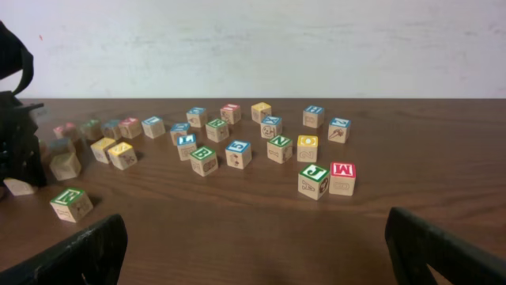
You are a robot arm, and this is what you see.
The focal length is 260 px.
The gripper tips — how far from the yellow-faced cube near (308,141)? Report lengths in cm. No need to be exact.
31
Sideways distance, fingertips to the small wooden cube near (71,204)? Report lengths in cm. No need to be exact.
22 to the left
Advance the TCP 10 cm along its approach direction: would it remain short of the small wooden cube near (71,204)?
yes
